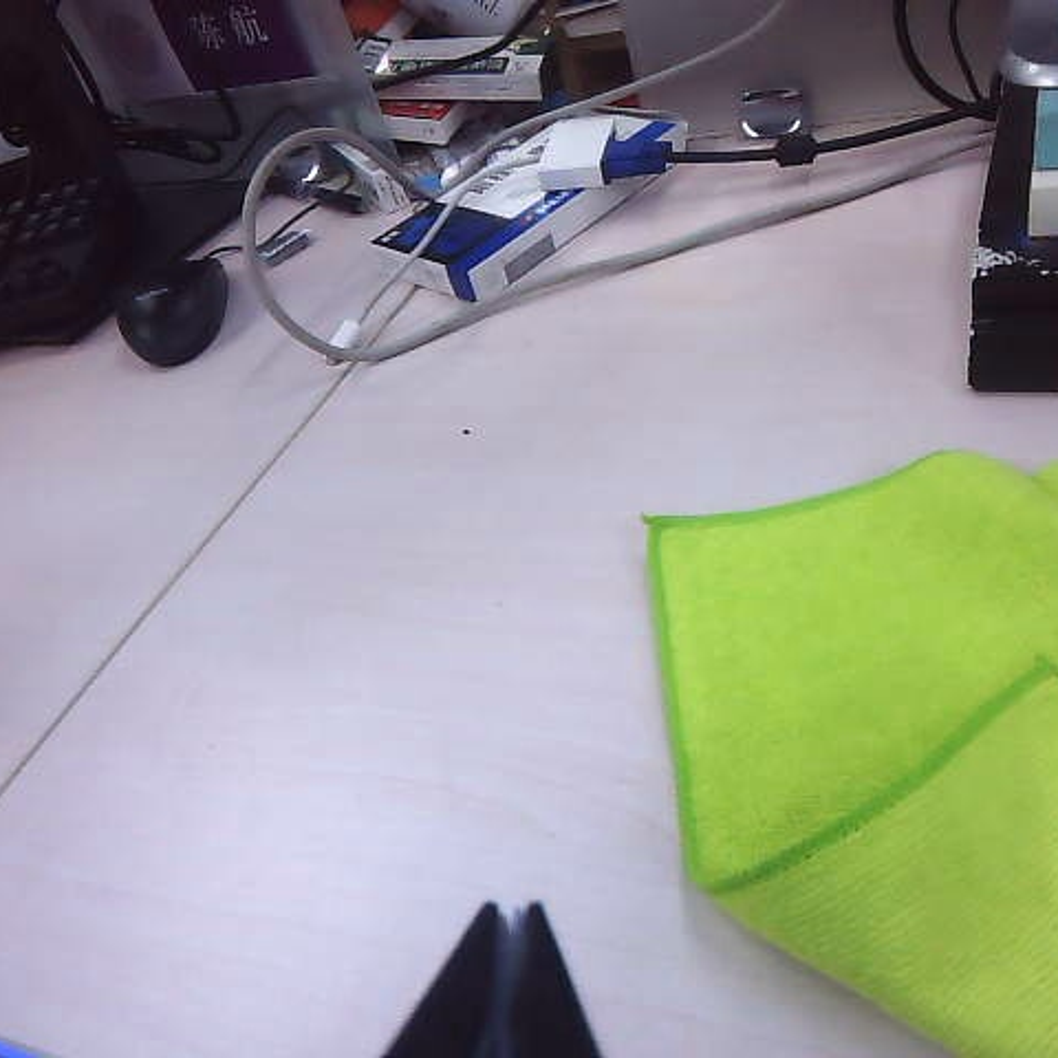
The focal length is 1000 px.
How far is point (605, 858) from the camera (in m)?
0.298
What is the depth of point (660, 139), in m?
0.618
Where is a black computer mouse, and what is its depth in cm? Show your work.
Location: (173, 309)
Endpoints: (127, 339), (225, 289)
Span in pixels = sqrt((225 - 127)^2 + (339 - 289)^2) = 110 px
Actual span: about 6.6 cm
Depth = focal length * actual span / span in pixels = 1000 * 6.6 / 110 = 60.0 cm
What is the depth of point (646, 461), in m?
0.432
